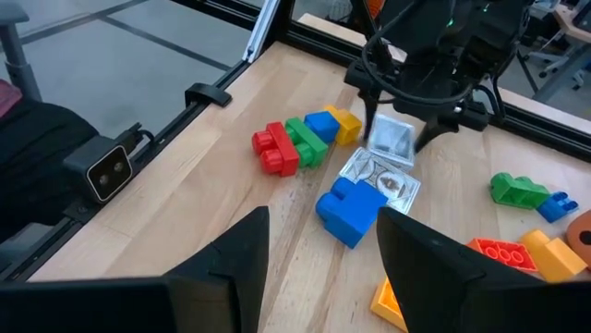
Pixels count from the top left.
the blue block at pixel column 351, row 212 z distance from camera	30.7 centimeters
pixel column 295, row 255 range from camera	29.4 centimeters
depth separation pixel column 307, row 214 to pixel column 513, row 165	15.2 centimeters
pixel column 544, row 58 camera range	327.8 centimeters
pixel column 475, row 311 depth estimate	5.7 centimeters
distance camera to pixel column 216, row 30	219.0 centimeters
camera depth of pixel column 463, row 225	37.0 centimeters
estimated 3D distance, the blue block at pixel column 351, row 212 to pixel column 475, row 311	25.2 centimeters
